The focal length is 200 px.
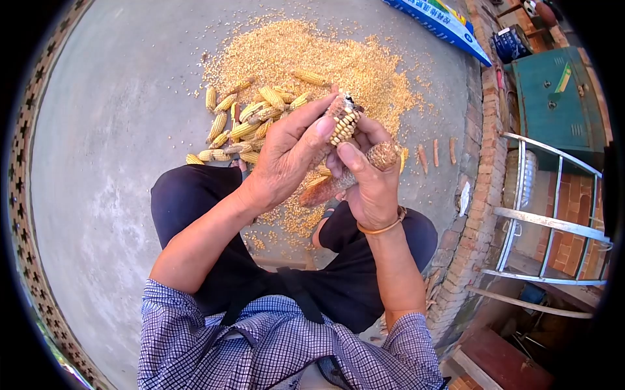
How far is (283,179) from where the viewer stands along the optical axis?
7.20 inches

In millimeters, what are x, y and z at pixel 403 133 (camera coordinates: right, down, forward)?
(397, -265, 795)

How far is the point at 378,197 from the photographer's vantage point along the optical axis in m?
0.202

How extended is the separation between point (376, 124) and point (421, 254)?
28.3 cm

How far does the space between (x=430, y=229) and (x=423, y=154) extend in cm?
60.2

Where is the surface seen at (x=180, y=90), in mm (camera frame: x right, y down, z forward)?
(-542, -418, 604)

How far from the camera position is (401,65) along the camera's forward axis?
29.58 inches

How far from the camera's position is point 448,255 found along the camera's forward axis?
3.100 feet

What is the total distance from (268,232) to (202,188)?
1.632 feet

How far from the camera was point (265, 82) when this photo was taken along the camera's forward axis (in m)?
0.662

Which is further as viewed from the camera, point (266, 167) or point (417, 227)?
point (417, 227)

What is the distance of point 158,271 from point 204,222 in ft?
0.398

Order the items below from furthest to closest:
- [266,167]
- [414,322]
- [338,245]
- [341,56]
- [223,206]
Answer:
[341,56] > [338,245] > [414,322] > [223,206] > [266,167]

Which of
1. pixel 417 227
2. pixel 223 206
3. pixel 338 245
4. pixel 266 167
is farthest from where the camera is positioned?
pixel 338 245

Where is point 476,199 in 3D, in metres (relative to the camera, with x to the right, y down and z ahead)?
(0.936, 0.036, 0.864)

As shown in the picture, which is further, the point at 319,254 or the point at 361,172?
the point at 319,254

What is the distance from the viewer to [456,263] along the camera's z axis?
912mm

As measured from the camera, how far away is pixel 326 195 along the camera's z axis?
260 mm

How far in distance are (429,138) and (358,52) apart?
0.514m

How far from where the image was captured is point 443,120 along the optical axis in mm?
822

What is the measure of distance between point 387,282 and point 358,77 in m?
0.732

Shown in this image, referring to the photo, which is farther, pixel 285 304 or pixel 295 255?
pixel 295 255

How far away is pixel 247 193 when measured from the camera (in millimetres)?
196
